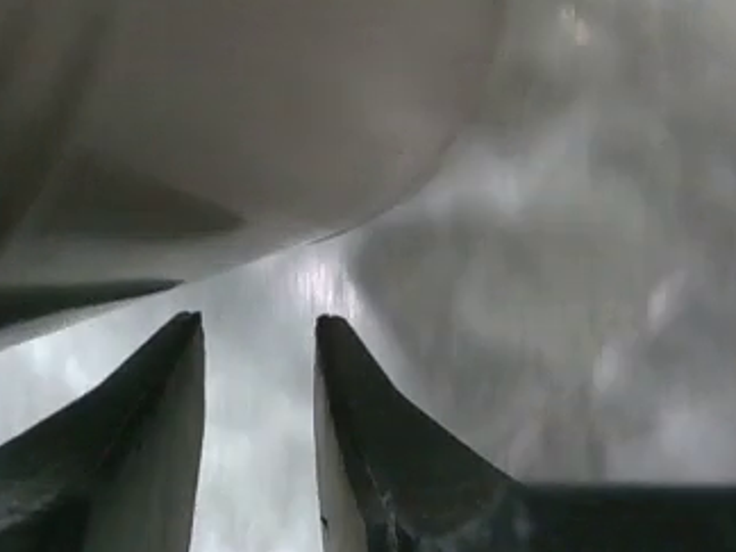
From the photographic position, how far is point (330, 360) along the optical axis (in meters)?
0.122

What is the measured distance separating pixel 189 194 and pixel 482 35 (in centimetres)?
7.9

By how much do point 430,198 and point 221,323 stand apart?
0.055 metres

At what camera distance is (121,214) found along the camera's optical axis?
0.333 feet

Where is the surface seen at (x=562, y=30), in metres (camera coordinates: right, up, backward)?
(0.037, 0.047, -0.171)

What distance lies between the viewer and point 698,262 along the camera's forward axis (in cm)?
17.2

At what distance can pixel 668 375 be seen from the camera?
0.579 feet

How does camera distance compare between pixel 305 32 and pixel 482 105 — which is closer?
pixel 305 32

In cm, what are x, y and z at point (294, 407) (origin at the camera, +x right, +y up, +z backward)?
(-1.7, -2.9, -19.8)

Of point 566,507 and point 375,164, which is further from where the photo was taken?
point 375,164

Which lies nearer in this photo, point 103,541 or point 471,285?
point 103,541

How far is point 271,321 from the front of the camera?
0.196 m

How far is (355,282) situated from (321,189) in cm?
4.6

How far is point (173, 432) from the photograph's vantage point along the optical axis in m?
0.118

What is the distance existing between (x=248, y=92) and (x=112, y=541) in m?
0.052

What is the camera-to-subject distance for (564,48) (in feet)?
0.561

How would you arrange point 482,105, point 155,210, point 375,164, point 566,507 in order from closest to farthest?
1. point 566,507
2. point 155,210
3. point 375,164
4. point 482,105

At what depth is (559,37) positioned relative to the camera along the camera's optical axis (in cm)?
17.1

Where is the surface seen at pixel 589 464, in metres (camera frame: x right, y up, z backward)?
(0.043, -0.037, -0.183)

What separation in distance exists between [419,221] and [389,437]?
9.5 centimetres

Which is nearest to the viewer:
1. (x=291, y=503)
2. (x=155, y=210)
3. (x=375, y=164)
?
(x=155, y=210)

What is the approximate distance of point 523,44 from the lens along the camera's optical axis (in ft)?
0.567

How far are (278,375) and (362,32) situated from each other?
9.6 centimetres
